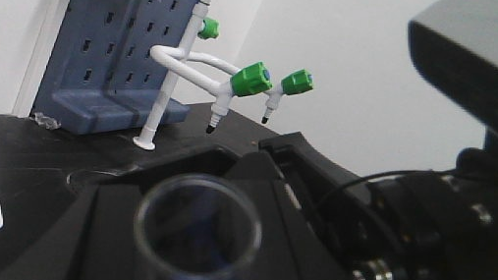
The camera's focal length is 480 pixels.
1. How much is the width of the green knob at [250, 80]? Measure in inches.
Width-wise, the green knob at [250, 80] comes in at 2.1 inches.
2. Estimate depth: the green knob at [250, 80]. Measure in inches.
The camera is separated from the green knob at [250, 80] by 26.1 inches.
